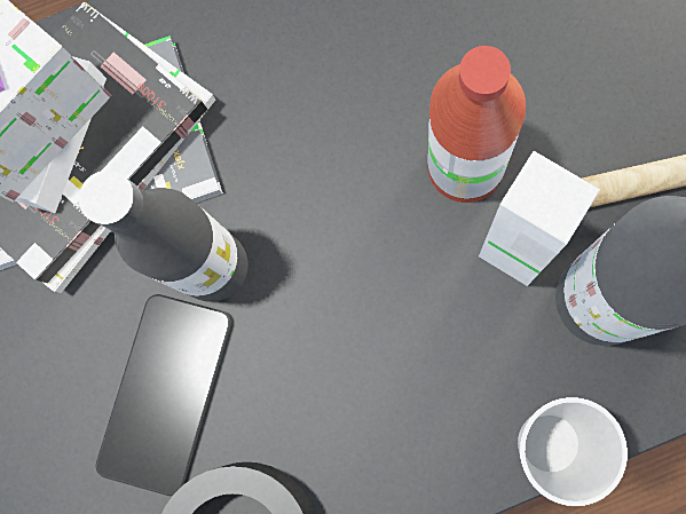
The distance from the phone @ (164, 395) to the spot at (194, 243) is 7 inches.
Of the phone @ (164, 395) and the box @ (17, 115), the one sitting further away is the phone.
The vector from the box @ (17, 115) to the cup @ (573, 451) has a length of 18 inches.
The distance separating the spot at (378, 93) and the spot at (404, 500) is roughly 13 inches.
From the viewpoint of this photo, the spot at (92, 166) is 26 inches away.
